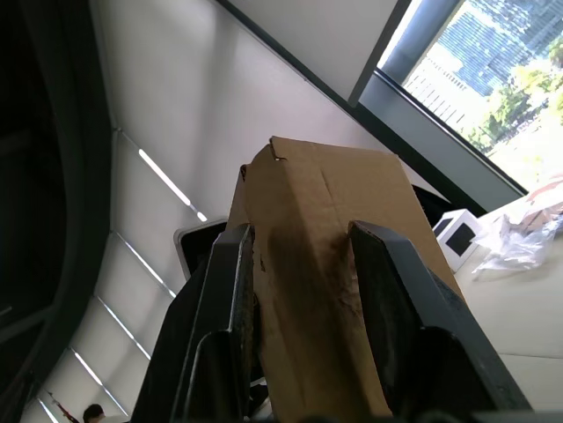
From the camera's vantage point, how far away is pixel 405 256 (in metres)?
0.07

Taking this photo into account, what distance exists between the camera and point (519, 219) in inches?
21.09

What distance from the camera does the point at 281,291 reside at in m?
0.10

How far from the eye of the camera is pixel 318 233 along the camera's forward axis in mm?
100

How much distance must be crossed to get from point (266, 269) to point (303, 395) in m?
0.04

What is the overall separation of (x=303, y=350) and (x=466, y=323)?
4.6 cm

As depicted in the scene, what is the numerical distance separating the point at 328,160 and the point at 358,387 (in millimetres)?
71

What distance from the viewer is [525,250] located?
46.7 centimetres

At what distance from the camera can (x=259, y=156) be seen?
0.12 metres

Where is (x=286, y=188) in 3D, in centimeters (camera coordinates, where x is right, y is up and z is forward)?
(0.1, 0.7, 10.6)

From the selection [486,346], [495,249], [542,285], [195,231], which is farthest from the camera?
[495,249]

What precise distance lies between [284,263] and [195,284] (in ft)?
0.12

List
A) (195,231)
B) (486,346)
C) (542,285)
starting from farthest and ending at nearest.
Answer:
1. (542,285)
2. (195,231)
3. (486,346)

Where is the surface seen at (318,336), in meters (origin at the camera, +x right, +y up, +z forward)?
(0.010, -0.034, 0.091)

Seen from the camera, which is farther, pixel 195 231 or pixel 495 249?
pixel 495 249

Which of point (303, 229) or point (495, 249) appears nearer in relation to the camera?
point (303, 229)

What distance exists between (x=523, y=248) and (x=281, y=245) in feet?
1.64

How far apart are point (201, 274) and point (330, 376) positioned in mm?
43

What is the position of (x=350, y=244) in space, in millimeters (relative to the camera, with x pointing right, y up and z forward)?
(20, -10, 103)

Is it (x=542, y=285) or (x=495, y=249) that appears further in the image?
(x=495, y=249)

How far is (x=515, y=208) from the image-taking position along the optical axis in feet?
1.92

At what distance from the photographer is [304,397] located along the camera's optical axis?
0.301 feet

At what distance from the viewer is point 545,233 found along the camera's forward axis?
45.2 centimetres
